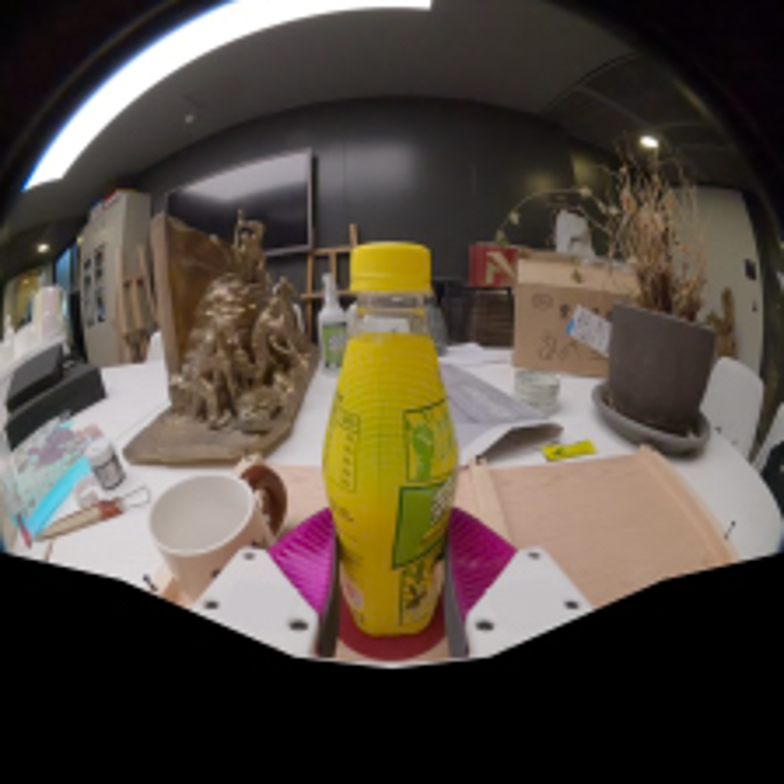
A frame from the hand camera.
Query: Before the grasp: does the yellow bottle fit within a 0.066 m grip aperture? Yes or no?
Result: yes
